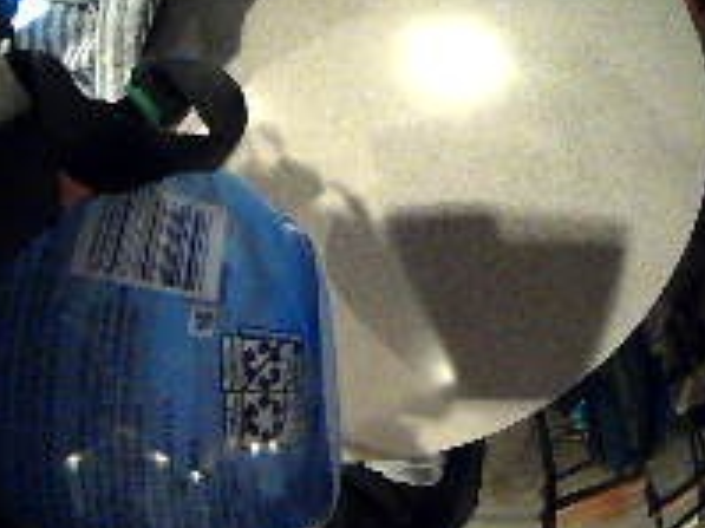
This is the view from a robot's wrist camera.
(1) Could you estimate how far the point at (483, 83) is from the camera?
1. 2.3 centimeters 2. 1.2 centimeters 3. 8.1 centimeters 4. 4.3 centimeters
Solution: 3. 8.1 centimeters
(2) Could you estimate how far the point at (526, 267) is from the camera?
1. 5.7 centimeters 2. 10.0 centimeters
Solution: 2. 10.0 centimeters
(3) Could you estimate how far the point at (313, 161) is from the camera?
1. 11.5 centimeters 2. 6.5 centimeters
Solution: 1. 11.5 centimeters
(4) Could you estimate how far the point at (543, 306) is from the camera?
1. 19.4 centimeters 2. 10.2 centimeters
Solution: 2. 10.2 centimeters
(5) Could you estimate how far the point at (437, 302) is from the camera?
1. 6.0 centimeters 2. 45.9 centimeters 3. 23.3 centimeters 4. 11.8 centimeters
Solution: 4. 11.8 centimeters
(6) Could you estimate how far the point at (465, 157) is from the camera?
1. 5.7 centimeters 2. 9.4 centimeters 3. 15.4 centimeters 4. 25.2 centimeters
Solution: 2. 9.4 centimeters
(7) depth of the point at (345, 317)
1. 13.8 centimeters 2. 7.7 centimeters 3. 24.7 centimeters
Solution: 1. 13.8 centimeters
